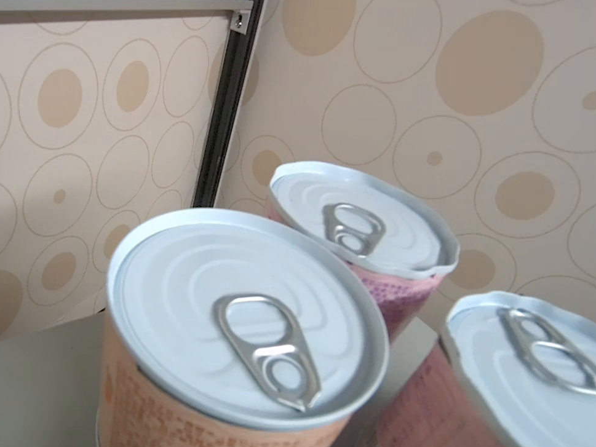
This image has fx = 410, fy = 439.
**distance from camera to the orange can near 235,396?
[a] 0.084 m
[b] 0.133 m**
[a]

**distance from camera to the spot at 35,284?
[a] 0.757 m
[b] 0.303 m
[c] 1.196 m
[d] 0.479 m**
[d]

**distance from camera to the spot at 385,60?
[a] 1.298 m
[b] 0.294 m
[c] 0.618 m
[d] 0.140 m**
[c]

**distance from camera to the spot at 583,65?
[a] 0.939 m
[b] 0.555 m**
[b]

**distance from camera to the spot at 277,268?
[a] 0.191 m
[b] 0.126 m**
[b]

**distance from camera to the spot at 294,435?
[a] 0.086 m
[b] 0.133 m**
[a]

